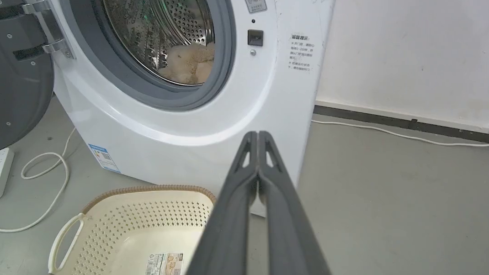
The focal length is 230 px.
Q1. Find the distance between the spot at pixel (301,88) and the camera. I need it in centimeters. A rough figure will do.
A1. 32 centimeters.

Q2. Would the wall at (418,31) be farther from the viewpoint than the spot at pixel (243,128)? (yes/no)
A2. yes

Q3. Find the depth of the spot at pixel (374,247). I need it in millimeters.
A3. Around 557 millimeters.

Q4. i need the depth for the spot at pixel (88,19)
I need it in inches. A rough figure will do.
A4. The camera is 17 inches from the spot at pixel (88,19).

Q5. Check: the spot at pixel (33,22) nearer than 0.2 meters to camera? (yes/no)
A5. no

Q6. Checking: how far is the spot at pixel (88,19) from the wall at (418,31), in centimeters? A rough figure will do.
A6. That's roughly 87 centimeters.

